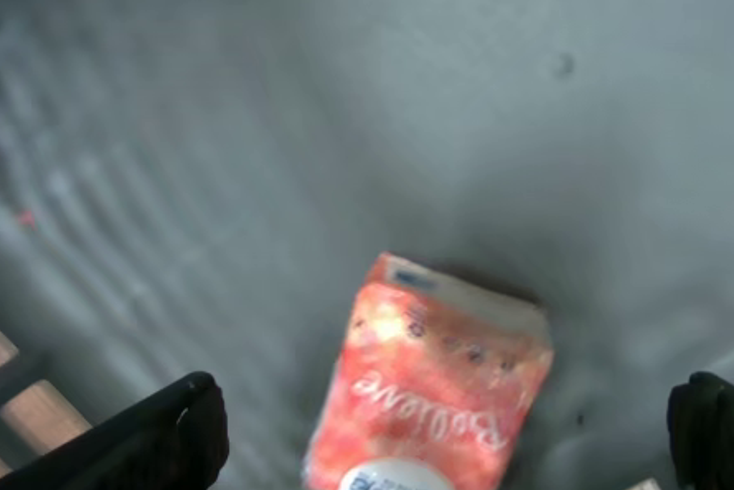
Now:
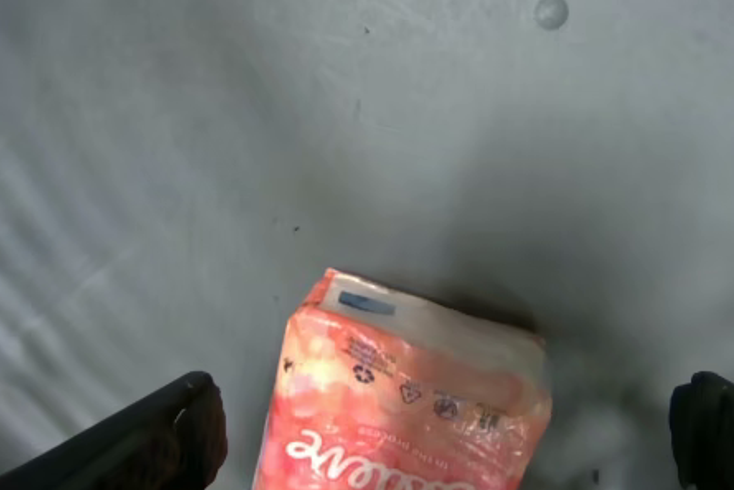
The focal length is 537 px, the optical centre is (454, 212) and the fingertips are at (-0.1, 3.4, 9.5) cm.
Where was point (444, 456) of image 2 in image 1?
[473, 391]
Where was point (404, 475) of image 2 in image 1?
[442, 406]
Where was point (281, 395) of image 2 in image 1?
[351, 346]
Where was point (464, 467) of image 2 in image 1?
[487, 400]
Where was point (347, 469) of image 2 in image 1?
[399, 401]
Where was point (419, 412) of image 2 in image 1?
[455, 359]
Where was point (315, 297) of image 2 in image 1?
[377, 274]
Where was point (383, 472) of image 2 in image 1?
[426, 404]
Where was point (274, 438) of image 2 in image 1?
[345, 377]
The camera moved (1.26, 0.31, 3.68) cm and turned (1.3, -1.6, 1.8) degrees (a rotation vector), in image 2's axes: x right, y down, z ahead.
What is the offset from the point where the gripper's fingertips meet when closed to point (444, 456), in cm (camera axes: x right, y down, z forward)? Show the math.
In image 1: (473, 391)
Lens distortion: small
Corrected for the turn = (473, 391) rotated by (-1.3, 1.6, -1.8) degrees = (494, 404)
Parallax in y = 404 - 456 = -52 px
Pixels from centre = 404 - 212 = 192 px
Depth = (focal length · move down - pixels from centre · move ahead) / parallax = (537 · 0.31 - 192 · 3.68) / (-52) = (166.47 - 706.56) / (-52) = -540.09 / (-52) = 10.4 cm
Right of the camera = (x - centre x) · depth / focal length = (444 - 454) · 10.4 / 537 = -0.2 cm
Down from the camera = (y - centre y) · depth / focal length = (456 - 212) · 10.4 / 537 = 4.7 cm
From the fingertips = (right, down, depth) - fingertips = (-0.2, 4.7, 10.4) - (-0.1, 3.4, 9.5) = (-0.1, 1.3, 0.9) cm
Between the fingers? maybe
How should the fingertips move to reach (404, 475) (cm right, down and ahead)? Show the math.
In image 1: (442, 406)
Lens distortion: small
Corrected for the turn = (442, 406) rotated by (-1.3, 1.6, -1.8) degrees = (463, 420)
Parallax in x = 463 - 404 = 59 px
Pixels from centre = 463 - 454 = 9 px
Depth = (focal length · move right - pixels from centre · move ahead) / parallax = (537 · 1.26 - 9 · 3.68) / 59 = (676.62 - 33.12) / 59 = 643.5 / 59 = 10.9 cm
Right of the camera = (x - centre x) · depth / focal length = (404 - 454) · 10.9 / 537 = -1.0 cm
Down from the camera = (y - centre y) · depth / focal length = (475 - 212) · 10.9 / 537 = 5.3 cm
From the fingertips = (right, down, depth) - fingertips = (-1.0, 5.3, 10.9) - (-0.1, 3.4, 9.5) = (-0.9, 1.9, 1.4) cm
Between the fingers? no
